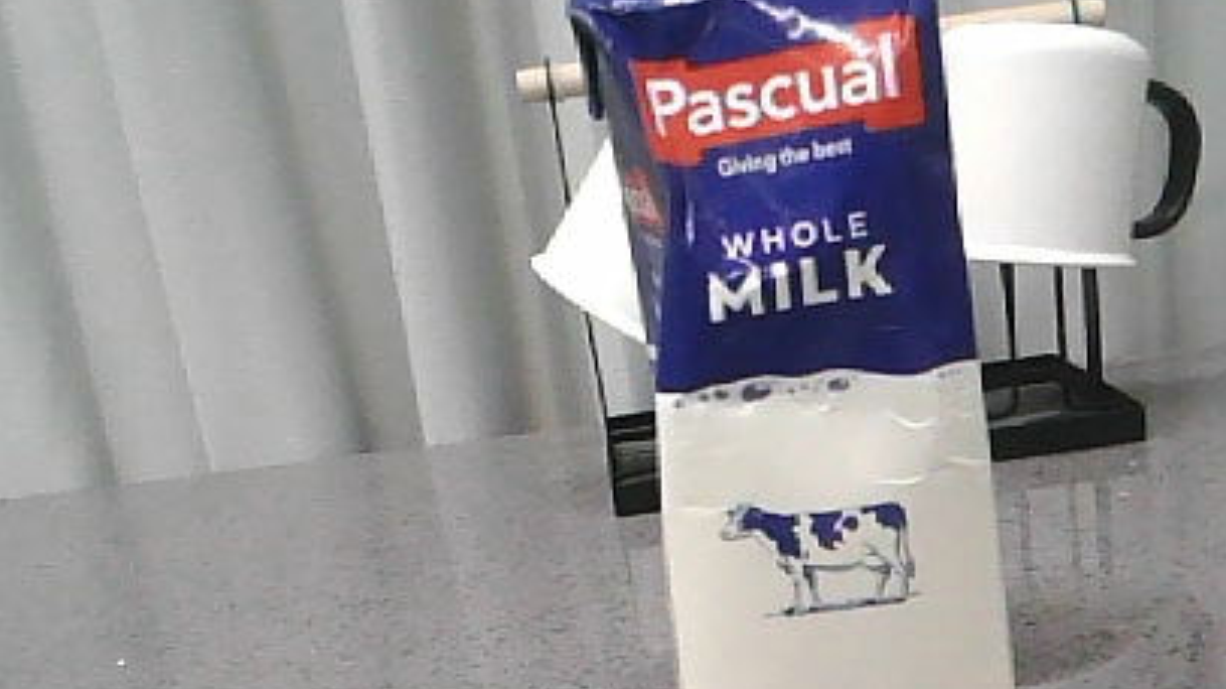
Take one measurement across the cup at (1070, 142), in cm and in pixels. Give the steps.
Actual span ≈ 8.7 cm
Edges: (1070, 25), (1070, 264)
Apparent span = 264 − 25 = 239 px
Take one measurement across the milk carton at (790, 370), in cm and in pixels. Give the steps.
Actual span ≈ 6.4 cm
Edges: (659, 384), (974, 351)
Apparent span = √((974 − 659)² + (384 − 351)²) = 317 px
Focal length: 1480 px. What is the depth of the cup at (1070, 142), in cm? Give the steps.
Depth = focal length × actual span / apparent span = 1480 × 8.7 / 239 = 53.9 cm
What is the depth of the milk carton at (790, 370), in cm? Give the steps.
Depth = focal length × actual span / apparent span = 1480 × 6.4 / 317 = 29.9 cm
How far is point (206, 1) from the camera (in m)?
0.713
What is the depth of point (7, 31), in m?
0.723
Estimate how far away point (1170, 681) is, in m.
0.406
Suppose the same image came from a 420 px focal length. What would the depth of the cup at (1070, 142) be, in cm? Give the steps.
Depth = focal length × actual span / apparent span = 420 × 8.7 / 239 = 15.3 cm
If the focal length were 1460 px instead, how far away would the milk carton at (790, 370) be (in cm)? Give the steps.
Depth = focal length × actual span / apparent span = 1460 × 6.4 / 317 = 29.5 cm
